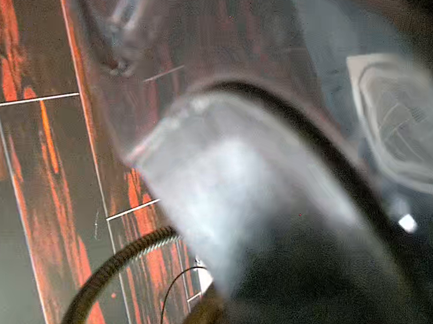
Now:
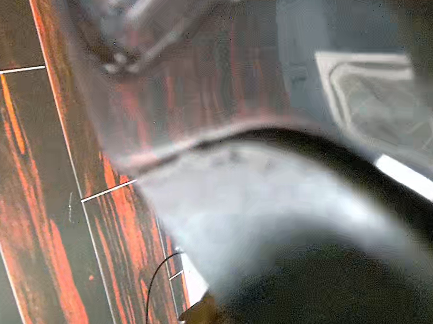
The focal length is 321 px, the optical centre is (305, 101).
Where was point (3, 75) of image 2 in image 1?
[43, 101]
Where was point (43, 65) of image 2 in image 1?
[77, 92]
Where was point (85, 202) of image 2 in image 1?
[110, 220]
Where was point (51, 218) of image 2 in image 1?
[78, 234]
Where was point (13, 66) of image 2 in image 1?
[52, 93]
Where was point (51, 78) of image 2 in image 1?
[83, 104]
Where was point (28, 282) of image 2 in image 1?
[55, 297]
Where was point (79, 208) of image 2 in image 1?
[104, 226]
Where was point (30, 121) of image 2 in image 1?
[64, 143]
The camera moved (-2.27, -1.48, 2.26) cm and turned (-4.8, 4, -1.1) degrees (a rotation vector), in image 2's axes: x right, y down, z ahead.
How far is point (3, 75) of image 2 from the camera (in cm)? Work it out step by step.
In image 1: (43, 101)
Lens distortion: small
With the camera's turn undone = (43, 101) rotated by (4.8, -4, 1.1) degrees = (2, 68)
Disparity in y = 68 - 75 = -7 px, too small to triangulate
Depth by eye ~ 49.4 cm
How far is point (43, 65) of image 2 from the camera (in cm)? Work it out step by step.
In image 1: (77, 92)
Lens distortion: small
With the camera's turn undone = (77, 92) rotated by (4.8, -4, 1.1) degrees = (40, 59)
Disparity in y = 59 - 65 = -6 px, too small to triangulate
Depth by eye ~ 53.0 cm
